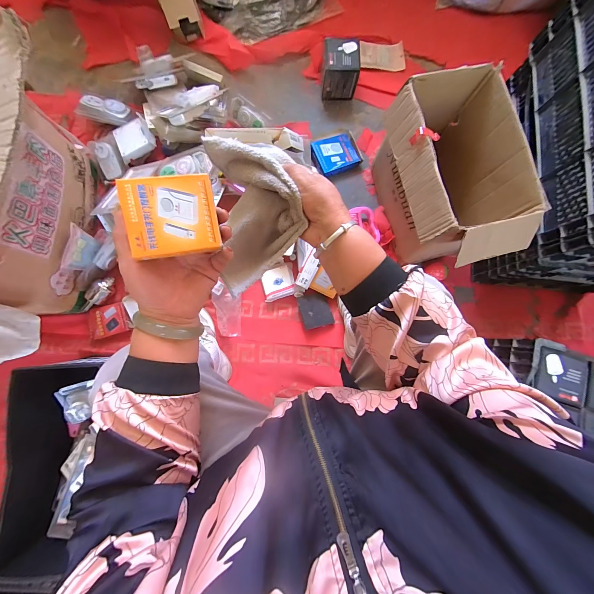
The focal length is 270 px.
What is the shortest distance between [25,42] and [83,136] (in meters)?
0.522

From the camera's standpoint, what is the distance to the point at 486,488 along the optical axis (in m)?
0.162

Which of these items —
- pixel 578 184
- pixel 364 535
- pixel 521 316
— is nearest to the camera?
pixel 364 535

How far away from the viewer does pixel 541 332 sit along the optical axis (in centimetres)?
88.7

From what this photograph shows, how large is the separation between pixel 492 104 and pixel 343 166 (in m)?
0.397

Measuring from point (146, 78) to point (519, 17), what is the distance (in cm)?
153.0

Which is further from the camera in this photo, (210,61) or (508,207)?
(210,61)

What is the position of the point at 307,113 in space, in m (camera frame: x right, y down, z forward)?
(0.037, -0.652, 0.951)

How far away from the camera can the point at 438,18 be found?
1.058 meters

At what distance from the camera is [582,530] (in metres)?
0.136

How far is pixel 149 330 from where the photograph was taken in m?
0.288

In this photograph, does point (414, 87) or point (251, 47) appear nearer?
point (414, 87)

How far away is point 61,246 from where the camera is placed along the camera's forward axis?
0.663 meters

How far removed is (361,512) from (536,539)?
0.098 meters

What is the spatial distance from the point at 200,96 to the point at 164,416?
0.826m

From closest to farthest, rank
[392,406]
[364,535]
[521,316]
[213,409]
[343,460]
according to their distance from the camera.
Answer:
[364,535] < [343,460] < [392,406] < [213,409] < [521,316]

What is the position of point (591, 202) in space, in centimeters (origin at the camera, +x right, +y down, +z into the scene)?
(60.5, -19.4, 55.0)

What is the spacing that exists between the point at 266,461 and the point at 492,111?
0.865 metres

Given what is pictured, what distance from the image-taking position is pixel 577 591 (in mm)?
117

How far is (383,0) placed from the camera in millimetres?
1048

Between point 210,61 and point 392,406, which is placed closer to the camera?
point 392,406

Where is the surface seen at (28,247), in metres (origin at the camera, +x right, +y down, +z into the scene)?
(-0.585, -0.109, 0.584)

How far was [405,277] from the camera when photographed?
31.1 centimetres
